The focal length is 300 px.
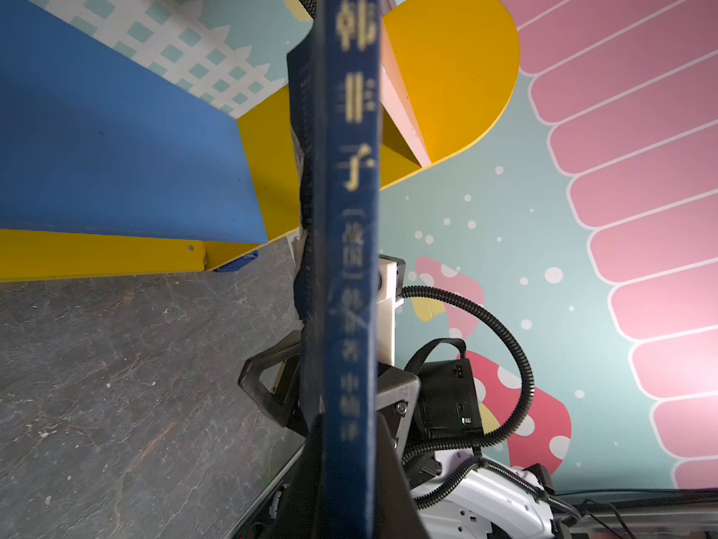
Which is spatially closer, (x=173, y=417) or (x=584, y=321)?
(x=173, y=417)

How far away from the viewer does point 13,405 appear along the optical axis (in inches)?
10.62

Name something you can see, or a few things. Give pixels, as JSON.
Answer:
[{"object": "navy book", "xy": [349, 280]}]

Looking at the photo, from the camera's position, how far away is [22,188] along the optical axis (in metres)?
0.21

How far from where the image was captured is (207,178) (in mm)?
385

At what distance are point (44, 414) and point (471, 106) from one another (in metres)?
0.55

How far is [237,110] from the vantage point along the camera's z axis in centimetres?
74.9

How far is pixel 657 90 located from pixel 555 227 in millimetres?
268

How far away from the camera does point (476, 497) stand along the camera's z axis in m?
0.37

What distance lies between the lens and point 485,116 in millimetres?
348

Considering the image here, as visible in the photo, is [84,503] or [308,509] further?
[84,503]

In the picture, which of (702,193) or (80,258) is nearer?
(80,258)

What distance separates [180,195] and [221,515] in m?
0.41

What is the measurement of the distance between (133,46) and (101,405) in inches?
21.89

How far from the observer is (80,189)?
244mm

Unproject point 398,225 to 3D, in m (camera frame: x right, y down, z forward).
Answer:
(0.095, -0.101, 0.725)

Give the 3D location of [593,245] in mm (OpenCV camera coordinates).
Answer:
(445, -44, 591)

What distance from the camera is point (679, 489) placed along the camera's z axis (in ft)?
1.88
